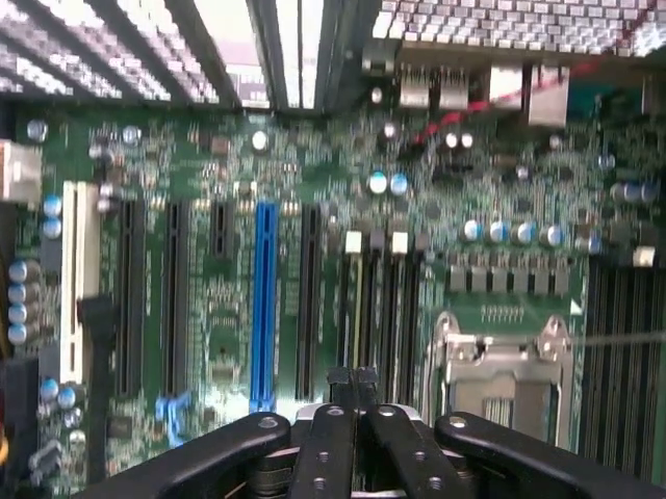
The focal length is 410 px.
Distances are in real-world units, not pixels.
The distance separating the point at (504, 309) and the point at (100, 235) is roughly 20 centimeters.
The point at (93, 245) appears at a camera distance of 18 centimeters.
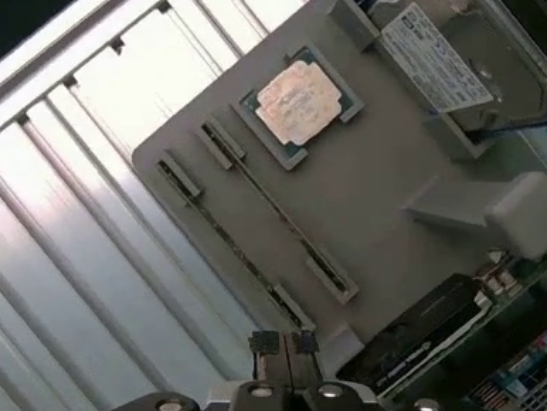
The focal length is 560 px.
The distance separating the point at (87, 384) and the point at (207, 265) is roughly 11 centimeters.
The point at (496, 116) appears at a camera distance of 29 centimeters.
